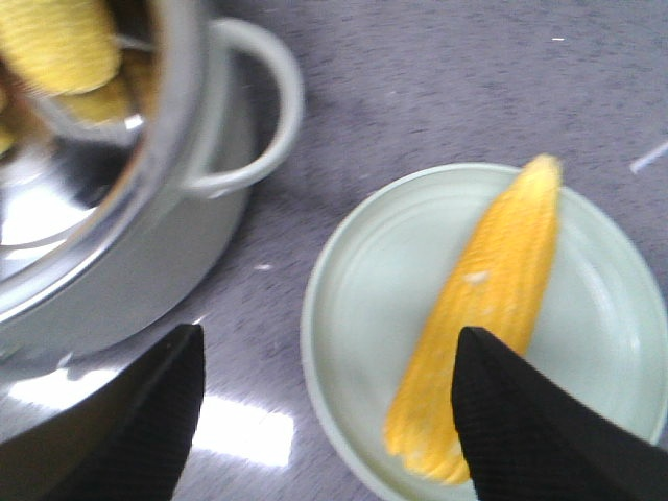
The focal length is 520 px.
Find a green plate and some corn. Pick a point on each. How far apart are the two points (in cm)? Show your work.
Green plate: at (599, 341), depth ≈ 29.7 cm
Corn: at (493, 289), depth ≈ 26.2 cm
Gap across the image ≈ 7.8 cm
Depth gap = 29.7 − 26.2 = 3.5 cm
Distance = √(gap across the image² + depth gap²) = √(7.8² + 3.5²) = 8.5 cm
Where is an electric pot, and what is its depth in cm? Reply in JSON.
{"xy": [85, 284], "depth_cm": 18.9}
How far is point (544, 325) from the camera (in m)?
0.30
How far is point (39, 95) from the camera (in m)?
0.29
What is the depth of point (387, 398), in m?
0.29
